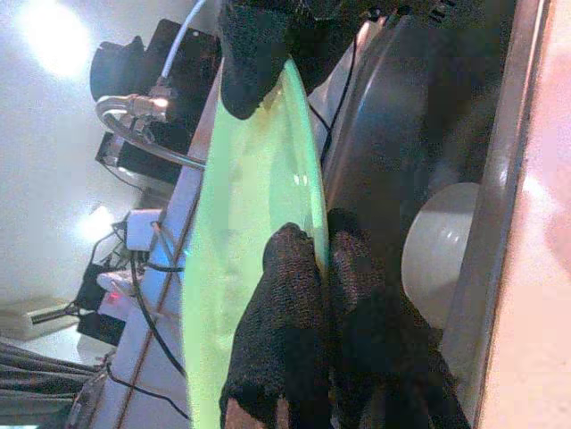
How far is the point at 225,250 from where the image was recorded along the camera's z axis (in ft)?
0.728

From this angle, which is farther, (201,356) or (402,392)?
(201,356)

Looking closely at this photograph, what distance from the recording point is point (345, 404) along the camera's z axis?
0.064m

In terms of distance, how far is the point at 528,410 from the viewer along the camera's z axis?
13.8cm

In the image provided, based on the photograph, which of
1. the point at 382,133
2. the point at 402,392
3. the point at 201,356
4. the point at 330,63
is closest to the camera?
the point at 402,392

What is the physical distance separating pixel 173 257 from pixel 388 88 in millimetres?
428

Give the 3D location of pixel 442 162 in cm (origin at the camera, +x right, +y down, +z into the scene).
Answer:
(24.7, -8.7, 55.8)

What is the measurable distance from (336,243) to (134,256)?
22.19 inches

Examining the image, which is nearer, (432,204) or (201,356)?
(201,356)

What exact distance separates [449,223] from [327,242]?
0.399 metres

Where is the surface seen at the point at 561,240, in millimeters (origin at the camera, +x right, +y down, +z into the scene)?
(116, 9, 149)

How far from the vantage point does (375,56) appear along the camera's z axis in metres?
0.549

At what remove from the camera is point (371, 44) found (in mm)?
579

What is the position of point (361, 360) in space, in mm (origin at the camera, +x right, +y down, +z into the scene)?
(13, 24, 62)

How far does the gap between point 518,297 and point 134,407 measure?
0.576m

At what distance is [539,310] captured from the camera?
0.148 m

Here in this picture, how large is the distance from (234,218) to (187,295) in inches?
3.12

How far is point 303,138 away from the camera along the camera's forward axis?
10.5cm

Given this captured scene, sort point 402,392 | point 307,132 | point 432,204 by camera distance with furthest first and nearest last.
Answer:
point 432,204
point 307,132
point 402,392

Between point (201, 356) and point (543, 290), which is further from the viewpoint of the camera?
point (201, 356)

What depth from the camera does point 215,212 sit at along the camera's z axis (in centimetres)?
23.3

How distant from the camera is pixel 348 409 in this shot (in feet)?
0.207

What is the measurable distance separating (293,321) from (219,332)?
0.161 meters
